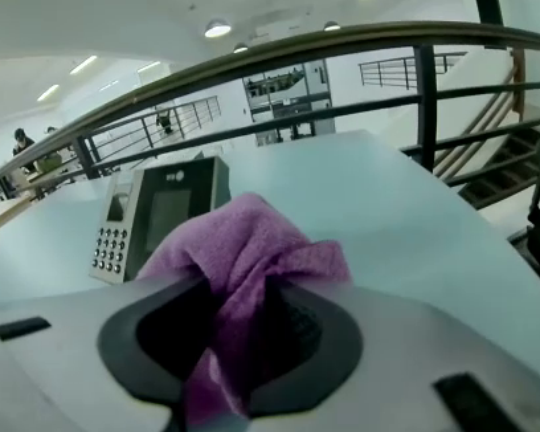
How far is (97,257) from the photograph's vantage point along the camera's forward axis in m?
0.171

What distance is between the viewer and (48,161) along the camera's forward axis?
4.200 feet

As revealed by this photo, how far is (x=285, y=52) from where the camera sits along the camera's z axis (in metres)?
0.422

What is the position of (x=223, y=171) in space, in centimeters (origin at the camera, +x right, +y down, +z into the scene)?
(-4.2, -3.9, 17.4)

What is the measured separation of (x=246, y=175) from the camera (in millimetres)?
366

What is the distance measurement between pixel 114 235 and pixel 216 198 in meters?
0.121

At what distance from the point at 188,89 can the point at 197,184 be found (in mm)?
506

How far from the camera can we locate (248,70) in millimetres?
459

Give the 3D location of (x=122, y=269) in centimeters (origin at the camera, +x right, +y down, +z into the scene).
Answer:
(-13.6, 5.8, 16.2)

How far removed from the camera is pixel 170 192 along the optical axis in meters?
0.170

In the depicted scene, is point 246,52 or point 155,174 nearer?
point 155,174

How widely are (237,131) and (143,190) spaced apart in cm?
47.0

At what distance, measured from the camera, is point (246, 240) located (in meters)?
0.099

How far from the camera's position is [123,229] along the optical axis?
6.75 inches

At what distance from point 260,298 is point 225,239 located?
0.113ft

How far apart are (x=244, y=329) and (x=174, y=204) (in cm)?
11.9

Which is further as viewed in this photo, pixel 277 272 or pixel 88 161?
pixel 88 161

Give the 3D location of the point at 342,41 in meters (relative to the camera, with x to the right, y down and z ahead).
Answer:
(0.215, -0.441, 0.401)

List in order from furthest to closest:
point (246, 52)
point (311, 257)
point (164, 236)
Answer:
point (246, 52), point (164, 236), point (311, 257)

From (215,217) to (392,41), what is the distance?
0.666 meters

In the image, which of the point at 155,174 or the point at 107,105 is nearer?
the point at 155,174

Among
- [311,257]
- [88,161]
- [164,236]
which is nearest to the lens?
[311,257]

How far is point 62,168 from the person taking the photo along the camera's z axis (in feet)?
4.985
